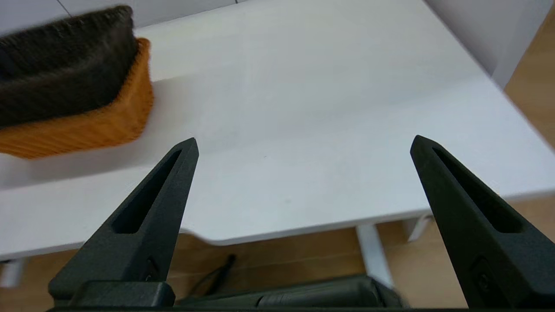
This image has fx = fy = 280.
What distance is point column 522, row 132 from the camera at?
around 12.8in
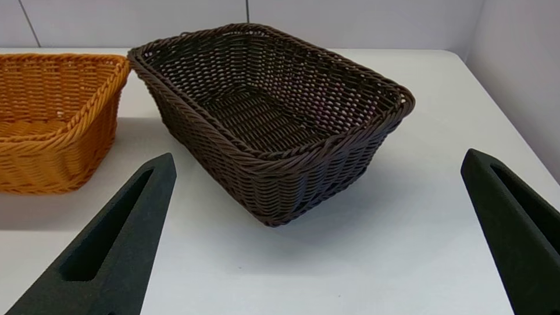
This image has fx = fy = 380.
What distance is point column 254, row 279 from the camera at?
around 11.8in
